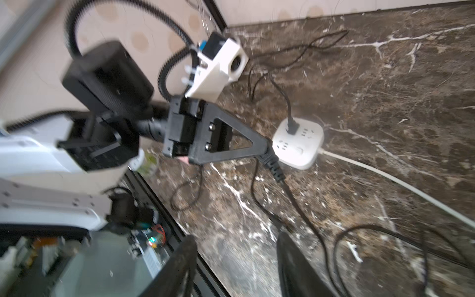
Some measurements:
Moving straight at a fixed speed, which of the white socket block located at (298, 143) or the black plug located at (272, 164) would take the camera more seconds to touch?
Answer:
the white socket block
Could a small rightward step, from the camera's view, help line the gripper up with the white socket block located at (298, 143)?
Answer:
yes
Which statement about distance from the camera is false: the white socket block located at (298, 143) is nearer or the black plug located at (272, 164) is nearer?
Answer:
the white socket block is nearer
